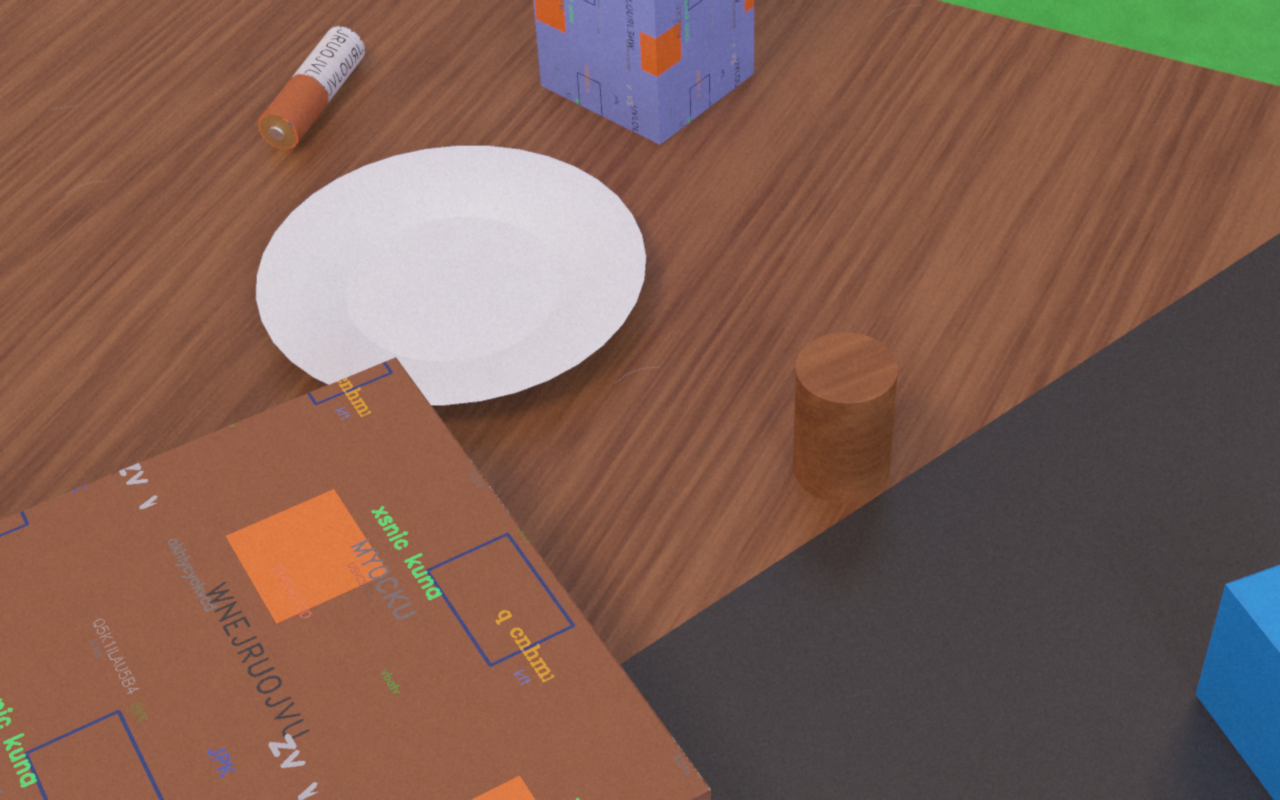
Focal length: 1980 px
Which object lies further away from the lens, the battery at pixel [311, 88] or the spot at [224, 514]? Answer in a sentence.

The battery at pixel [311, 88] sits farther back.

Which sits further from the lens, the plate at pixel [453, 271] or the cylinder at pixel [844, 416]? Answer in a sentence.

My answer is the plate.

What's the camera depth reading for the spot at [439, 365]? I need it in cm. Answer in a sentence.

It's roughly 71.8 cm from the lens.

